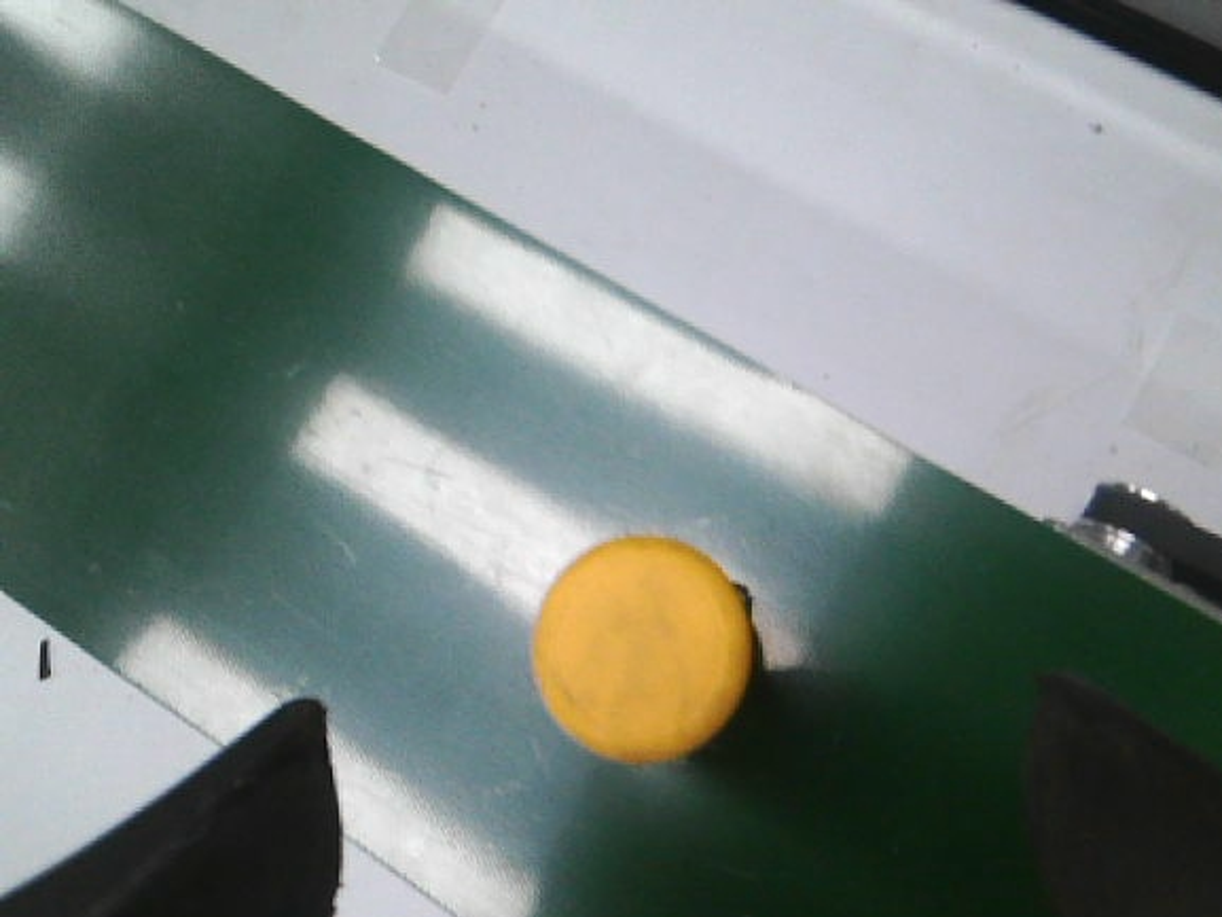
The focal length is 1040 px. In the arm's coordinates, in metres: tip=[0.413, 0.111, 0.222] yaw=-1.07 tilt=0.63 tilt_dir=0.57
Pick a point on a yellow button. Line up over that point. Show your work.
Yellow button: pixel (642, 651)
Going straight down, the gripper lands at: (723, 772)
Gap right in the image ~ -0.010 m
Gap up in the image ~ 0.018 m
Image right, in the arm's axes = (cos(yaw), sin(yaw)) = (cos(-1.07), sin(-1.07)) = (0.480, -0.877)
Image up, in the arm's axes = (-sin(yaw), cos(yaw)) = (0.877, 0.480)
Move = gap right * image right + gap up * image up = -0.010 * (0.480, -0.877) + 0.018 * (0.877, 0.480) = (0.011, 0.017) m
New position = tip + move = (0.413, 0.111) + (0.011, 0.017) = (0.424, 0.128) m
Distance to move = sqrt(0.011**2 + 0.017**2) = 0.02025 m
Already lined up (within 0.02 m)? 0.02025 >= 0.02, so no
